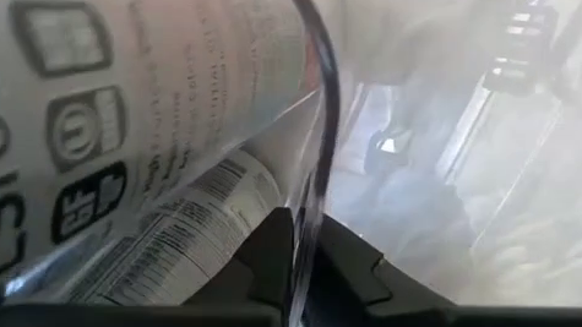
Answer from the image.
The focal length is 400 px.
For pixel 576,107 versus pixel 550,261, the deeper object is pixel 550,261.
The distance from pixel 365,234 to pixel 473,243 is 0.05 m.
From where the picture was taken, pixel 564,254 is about 0.19 m away.
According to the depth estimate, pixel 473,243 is 0.20 m from the camera.
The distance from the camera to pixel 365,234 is 0.21 m.
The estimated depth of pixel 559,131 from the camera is 0.16 m.
